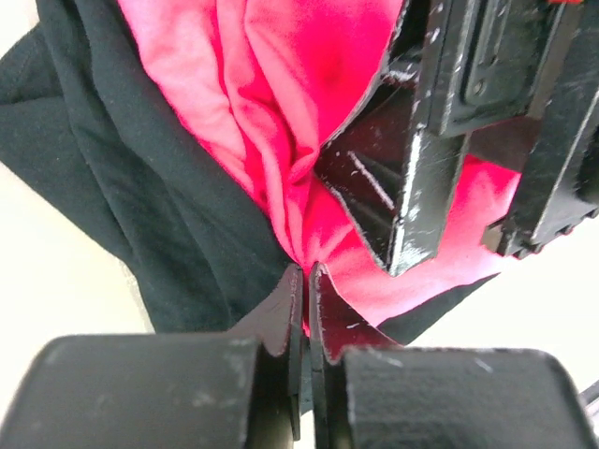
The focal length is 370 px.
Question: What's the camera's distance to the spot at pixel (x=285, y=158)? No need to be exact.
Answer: The spot at pixel (x=285, y=158) sits about 160mm away.

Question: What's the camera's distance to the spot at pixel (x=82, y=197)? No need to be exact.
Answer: The spot at pixel (x=82, y=197) sits about 169mm away.

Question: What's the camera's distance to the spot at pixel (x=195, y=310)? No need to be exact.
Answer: The spot at pixel (x=195, y=310) sits about 186mm away.

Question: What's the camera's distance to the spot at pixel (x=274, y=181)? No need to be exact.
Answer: The spot at pixel (x=274, y=181) sits about 157mm away.

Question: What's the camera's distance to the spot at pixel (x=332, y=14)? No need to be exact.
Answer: The spot at pixel (x=332, y=14) sits about 163mm away.

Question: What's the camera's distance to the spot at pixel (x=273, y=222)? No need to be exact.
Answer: The spot at pixel (x=273, y=222) sits about 161mm away.

